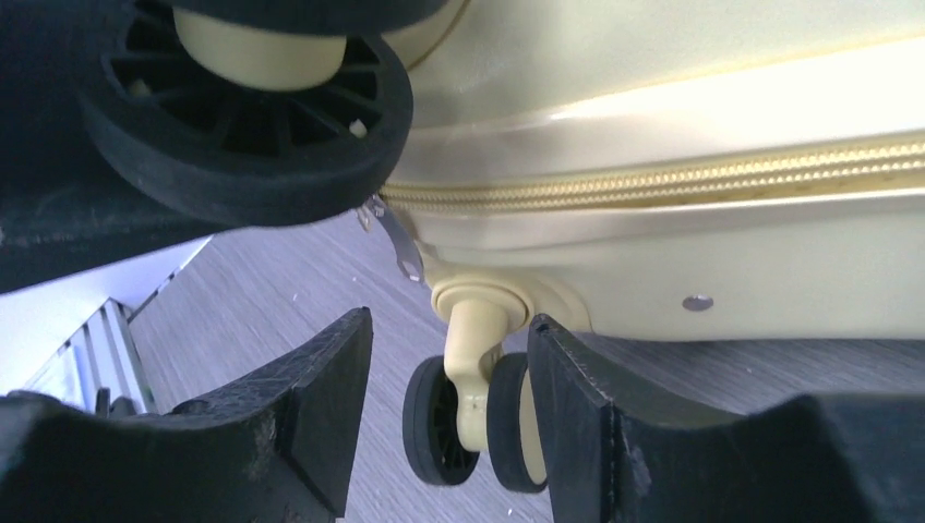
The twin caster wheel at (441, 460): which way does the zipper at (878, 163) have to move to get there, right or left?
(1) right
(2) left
(2)
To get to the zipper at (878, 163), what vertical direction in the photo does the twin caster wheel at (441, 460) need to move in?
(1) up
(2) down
(1)
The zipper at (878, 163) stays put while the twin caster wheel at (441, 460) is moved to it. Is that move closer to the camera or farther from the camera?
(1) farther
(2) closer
(2)
